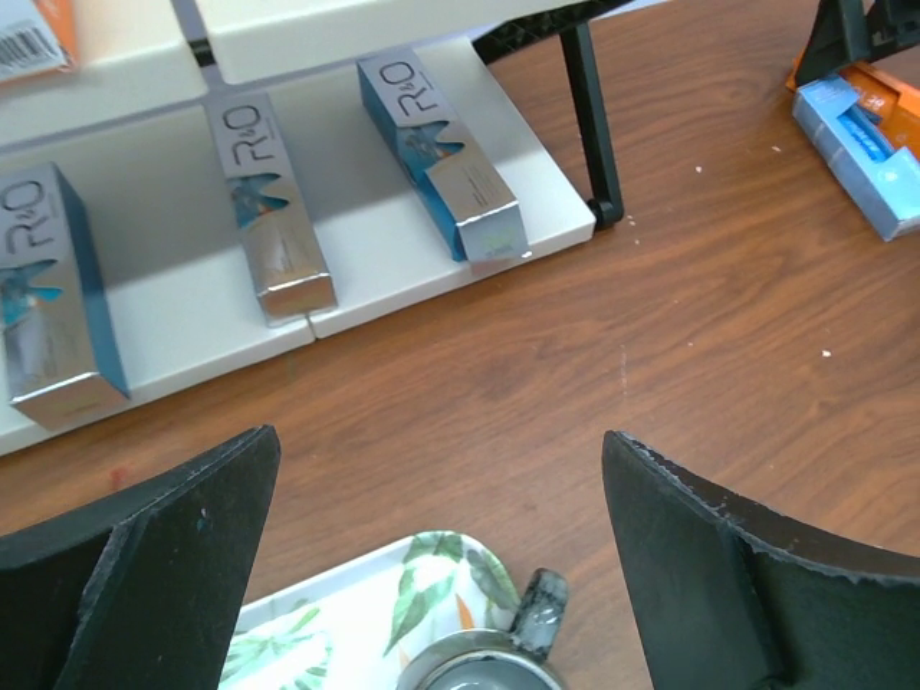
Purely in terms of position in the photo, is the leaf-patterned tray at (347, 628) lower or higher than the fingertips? In the photo, the leaf-patterned tray at (347, 628) appears lower than the fingertips.
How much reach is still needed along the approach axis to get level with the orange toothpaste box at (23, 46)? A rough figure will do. 11 centimeters from the fingertips.
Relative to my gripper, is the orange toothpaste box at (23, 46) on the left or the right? For the orange toothpaste box at (23, 46), it's left.
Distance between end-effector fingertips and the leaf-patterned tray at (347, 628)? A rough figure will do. About 23 centimeters from the leaf-patterned tray at (347, 628).
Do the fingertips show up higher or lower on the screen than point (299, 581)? The fingertips are higher in the frame.
